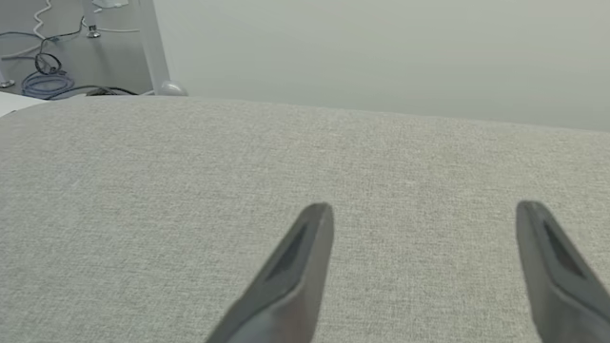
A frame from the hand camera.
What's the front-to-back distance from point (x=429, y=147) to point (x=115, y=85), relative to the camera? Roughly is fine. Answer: 95 centimetres
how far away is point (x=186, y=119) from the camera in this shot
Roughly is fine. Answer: 42 centimetres
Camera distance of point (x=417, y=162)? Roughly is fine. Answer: 35 centimetres
